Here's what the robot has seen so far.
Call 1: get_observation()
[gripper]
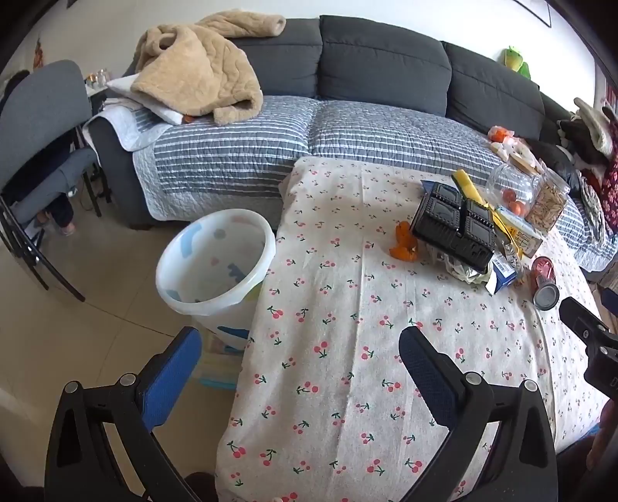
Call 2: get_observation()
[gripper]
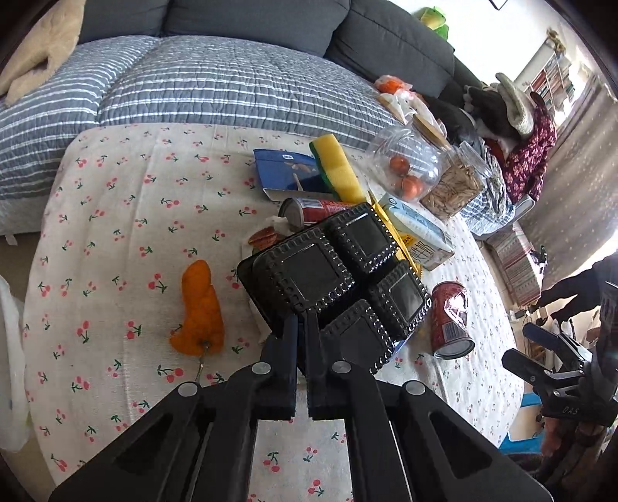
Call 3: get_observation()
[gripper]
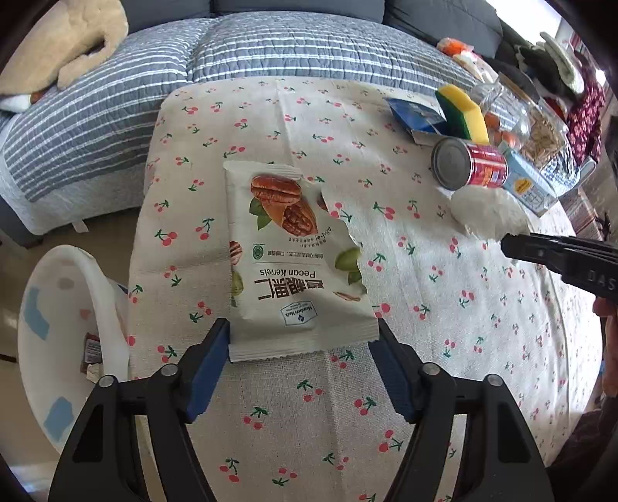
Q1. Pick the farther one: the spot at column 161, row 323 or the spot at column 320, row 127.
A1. spot at column 320, row 127

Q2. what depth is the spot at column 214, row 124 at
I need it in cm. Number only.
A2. 18.5

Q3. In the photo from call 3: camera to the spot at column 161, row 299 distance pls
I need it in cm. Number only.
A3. 12.2

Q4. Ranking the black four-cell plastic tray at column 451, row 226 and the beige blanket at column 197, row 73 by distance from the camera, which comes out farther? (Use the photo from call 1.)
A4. beige blanket

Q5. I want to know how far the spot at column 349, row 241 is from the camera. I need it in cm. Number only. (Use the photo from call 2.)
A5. 14.3

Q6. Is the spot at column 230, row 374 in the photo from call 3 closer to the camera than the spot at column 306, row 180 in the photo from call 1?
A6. Yes.

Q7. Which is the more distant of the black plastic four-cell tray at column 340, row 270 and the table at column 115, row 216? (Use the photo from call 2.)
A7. table

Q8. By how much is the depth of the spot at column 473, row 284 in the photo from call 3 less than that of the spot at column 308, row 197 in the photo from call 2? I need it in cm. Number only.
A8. 10.3

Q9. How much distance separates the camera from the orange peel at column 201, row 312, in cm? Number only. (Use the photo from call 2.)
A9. 14.1

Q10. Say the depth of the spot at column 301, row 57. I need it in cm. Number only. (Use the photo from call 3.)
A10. 23.7

